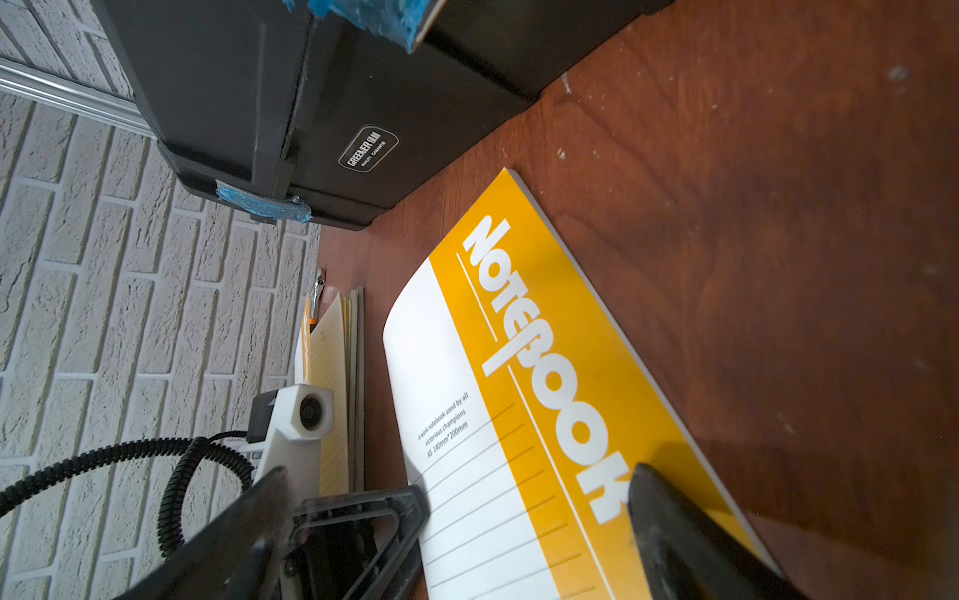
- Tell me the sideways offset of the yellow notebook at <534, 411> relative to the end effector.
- 1.1 inches right
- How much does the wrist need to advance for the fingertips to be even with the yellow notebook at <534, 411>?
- 1.5 inches
